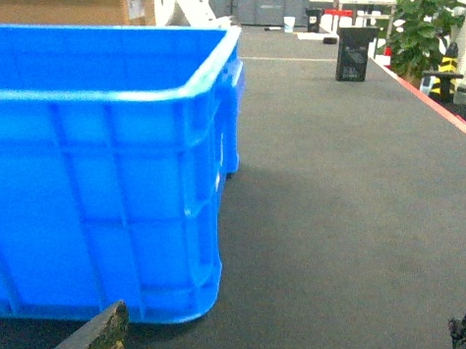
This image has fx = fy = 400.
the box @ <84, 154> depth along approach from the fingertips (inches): 5
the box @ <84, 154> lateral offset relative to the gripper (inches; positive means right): -4
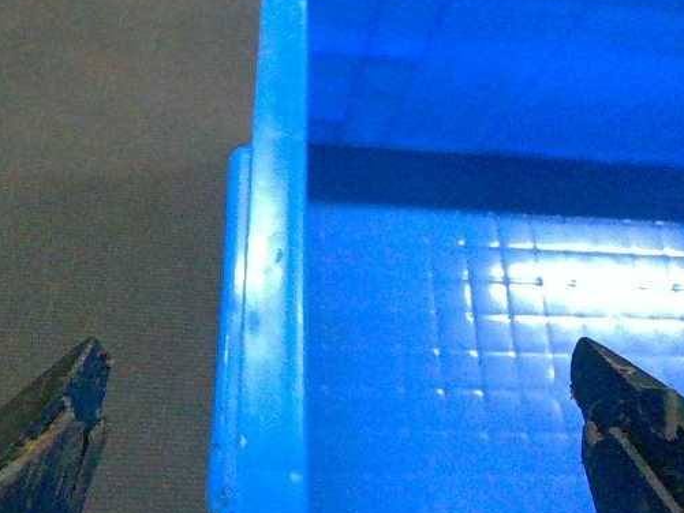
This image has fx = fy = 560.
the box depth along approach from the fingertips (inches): 9
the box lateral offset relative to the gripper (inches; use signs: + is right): +4
